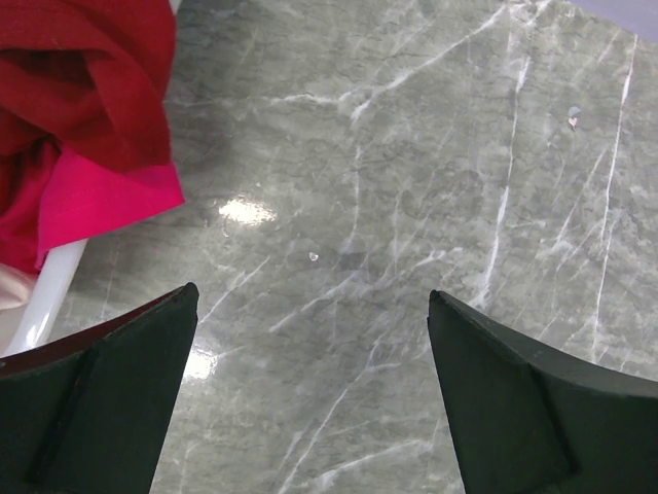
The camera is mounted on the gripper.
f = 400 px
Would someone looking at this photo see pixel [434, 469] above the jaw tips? no
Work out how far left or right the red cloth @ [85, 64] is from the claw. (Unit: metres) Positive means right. -0.087
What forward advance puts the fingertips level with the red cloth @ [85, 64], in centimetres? 6.9
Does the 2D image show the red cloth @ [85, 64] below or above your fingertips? above
